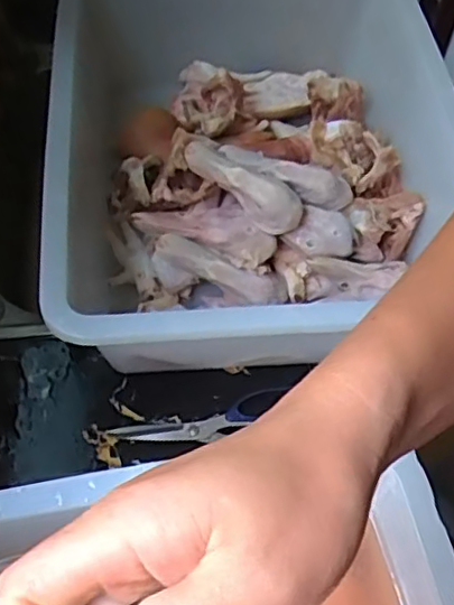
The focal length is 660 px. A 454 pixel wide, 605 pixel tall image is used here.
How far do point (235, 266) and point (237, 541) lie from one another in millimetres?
443

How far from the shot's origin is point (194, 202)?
0.643 m

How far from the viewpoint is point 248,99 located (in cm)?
74.6

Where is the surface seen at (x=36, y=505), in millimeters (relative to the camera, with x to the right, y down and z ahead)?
(-121, 129, 419)

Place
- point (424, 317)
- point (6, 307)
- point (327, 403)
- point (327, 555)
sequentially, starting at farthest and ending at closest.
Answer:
point (6, 307)
point (424, 317)
point (327, 403)
point (327, 555)

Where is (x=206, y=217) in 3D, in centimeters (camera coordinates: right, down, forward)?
(-1.9, -8.0, 62.7)

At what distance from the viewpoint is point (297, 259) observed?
0.655 meters

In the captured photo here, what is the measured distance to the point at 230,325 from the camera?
1.620 feet

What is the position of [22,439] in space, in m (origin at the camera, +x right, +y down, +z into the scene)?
(-0.185, 0.124, 0.597)

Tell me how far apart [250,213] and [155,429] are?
0.217 m

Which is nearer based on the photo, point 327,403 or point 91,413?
point 327,403

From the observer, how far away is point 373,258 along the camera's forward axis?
66.7 cm

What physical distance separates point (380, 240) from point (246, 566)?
0.508 metres

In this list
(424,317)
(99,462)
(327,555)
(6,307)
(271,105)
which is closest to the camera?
(327,555)

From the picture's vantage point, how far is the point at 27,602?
7.40 inches

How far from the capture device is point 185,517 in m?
0.189

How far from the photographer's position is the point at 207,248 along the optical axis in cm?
62.1

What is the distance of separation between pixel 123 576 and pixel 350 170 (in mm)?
529

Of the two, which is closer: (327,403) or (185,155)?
(327,403)

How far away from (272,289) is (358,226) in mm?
105

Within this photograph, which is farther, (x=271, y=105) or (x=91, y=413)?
(x=271, y=105)

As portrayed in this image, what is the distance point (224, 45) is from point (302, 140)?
33.3 cm

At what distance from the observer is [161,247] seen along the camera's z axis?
62.2 cm
